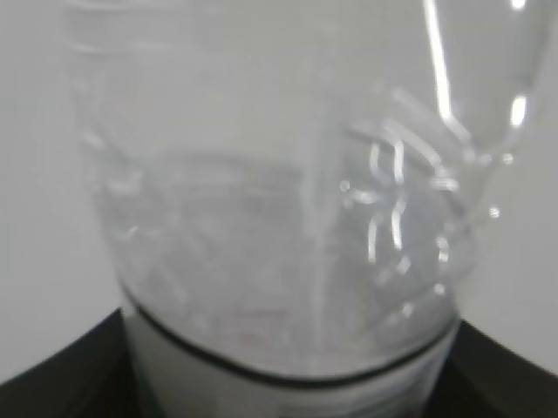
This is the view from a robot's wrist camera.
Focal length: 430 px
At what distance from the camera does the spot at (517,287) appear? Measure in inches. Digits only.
8.1

